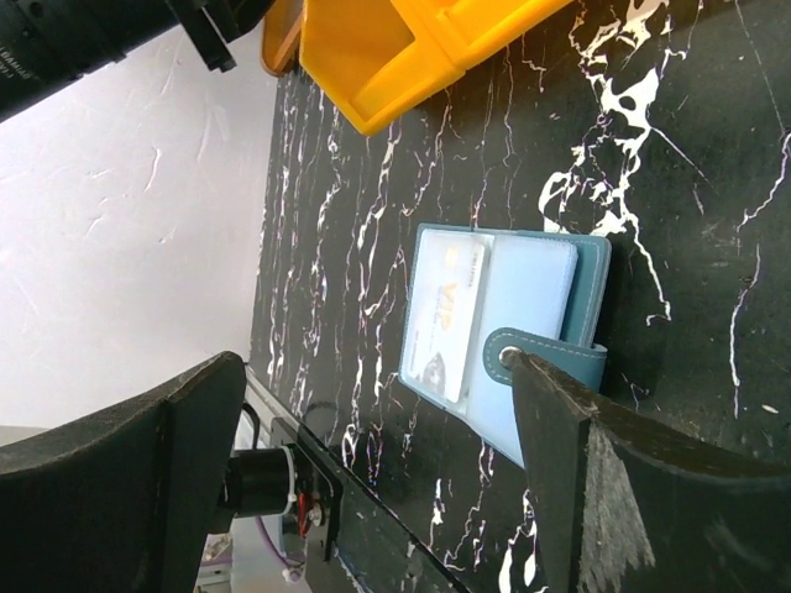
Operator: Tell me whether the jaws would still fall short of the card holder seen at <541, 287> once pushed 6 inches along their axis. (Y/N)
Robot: N
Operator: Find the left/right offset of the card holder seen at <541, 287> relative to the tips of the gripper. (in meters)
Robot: 0.068 meters to the right.
